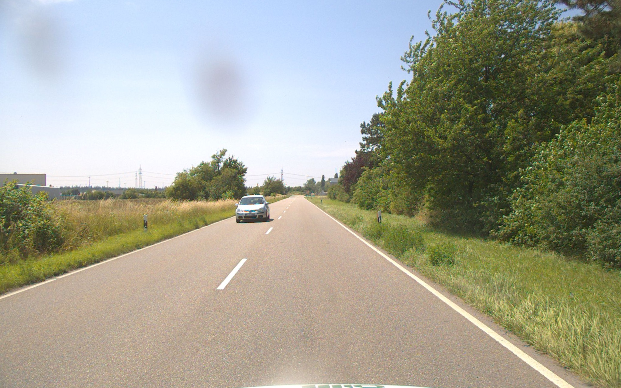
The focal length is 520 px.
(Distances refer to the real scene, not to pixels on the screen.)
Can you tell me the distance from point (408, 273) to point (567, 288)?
3086 millimetres

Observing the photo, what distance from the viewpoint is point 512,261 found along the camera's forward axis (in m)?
11.8

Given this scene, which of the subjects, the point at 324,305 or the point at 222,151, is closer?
the point at 324,305

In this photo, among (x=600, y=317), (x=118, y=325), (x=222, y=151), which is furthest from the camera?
(x=222, y=151)

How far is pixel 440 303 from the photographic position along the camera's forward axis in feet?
24.6

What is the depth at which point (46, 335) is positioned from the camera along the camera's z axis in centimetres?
592

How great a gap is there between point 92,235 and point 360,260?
33.8 feet

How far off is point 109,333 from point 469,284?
17.3 ft

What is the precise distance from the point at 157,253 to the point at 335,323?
371 inches

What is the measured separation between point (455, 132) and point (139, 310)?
1462 centimetres

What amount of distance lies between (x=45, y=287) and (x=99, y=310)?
116 inches

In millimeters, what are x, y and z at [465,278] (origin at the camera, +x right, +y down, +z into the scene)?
(2503, 1394, 8729)

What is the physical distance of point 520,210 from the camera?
16284 millimetres

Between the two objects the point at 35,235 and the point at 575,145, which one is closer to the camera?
the point at 35,235

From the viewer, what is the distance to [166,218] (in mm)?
27216

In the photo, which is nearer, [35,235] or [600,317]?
[600,317]

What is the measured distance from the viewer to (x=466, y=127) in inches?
806

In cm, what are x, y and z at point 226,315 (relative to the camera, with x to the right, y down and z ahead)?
(-114, 153, 671)

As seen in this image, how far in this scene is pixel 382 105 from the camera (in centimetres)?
2256

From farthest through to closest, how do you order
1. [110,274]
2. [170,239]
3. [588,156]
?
1. [170,239]
2. [588,156]
3. [110,274]

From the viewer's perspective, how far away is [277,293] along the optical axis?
8148 mm

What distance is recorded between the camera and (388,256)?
43.2 ft

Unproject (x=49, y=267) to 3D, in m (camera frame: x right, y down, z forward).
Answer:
(-5.54, 1.52, 10.87)
